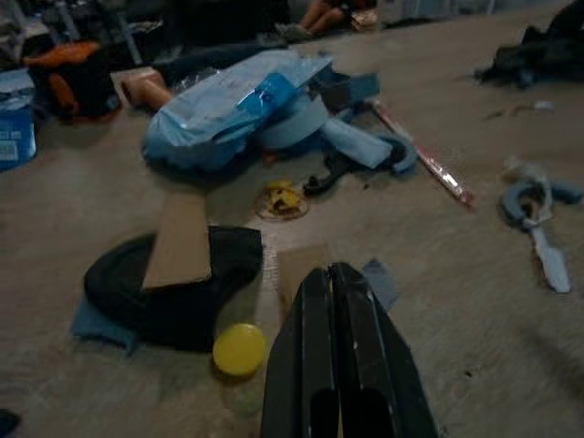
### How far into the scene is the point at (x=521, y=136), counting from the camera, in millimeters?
364 mm from the camera.

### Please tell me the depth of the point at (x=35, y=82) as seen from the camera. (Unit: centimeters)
Around 44.6 cm.

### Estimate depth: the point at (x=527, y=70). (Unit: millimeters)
Maybe 442 mm.

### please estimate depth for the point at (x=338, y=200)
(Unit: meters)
0.317 m or so.

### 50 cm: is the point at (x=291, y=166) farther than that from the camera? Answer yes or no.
No

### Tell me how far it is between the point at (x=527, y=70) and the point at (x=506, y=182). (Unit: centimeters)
It comes to 21.6 cm.

